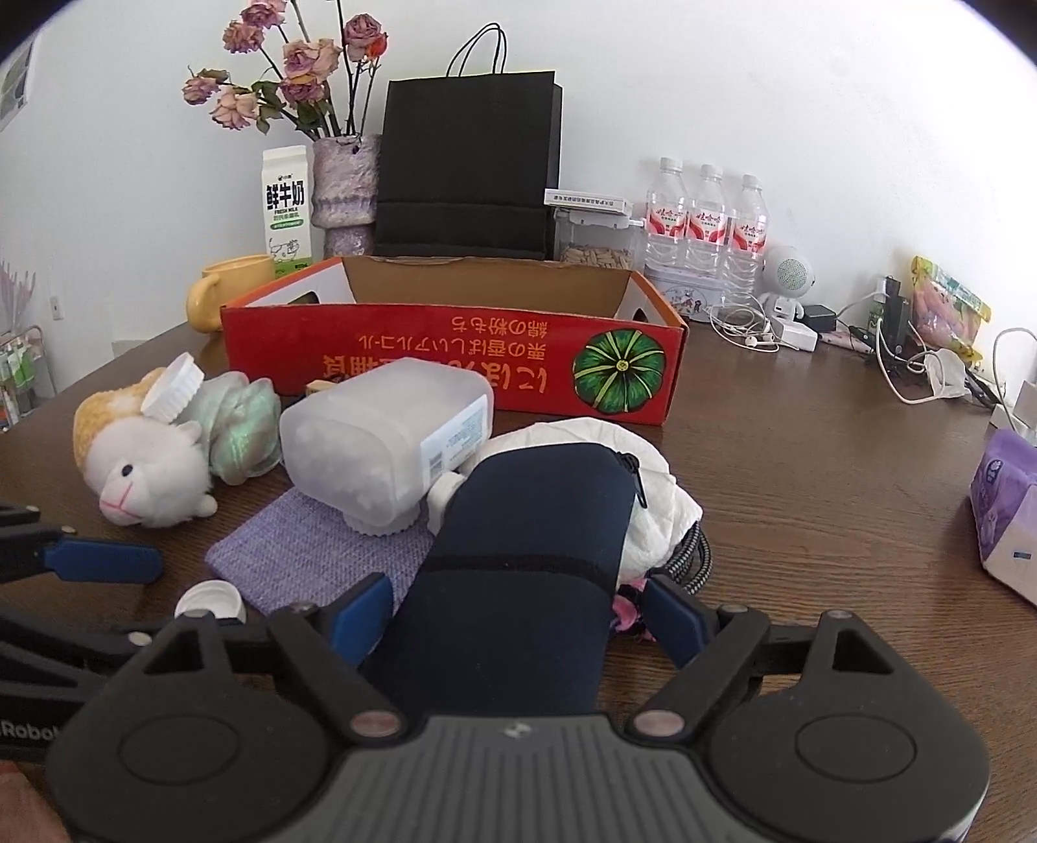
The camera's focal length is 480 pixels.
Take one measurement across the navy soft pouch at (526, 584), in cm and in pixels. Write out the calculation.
Physical size ~ 5.7 cm
Edges: (422, 565), (611, 600)
Size in pixels = sqrt((611 - 422)**2 + (600 - 565)**2) = 192 px
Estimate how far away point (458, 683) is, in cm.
10.4
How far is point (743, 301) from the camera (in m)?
0.637
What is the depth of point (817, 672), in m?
0.062
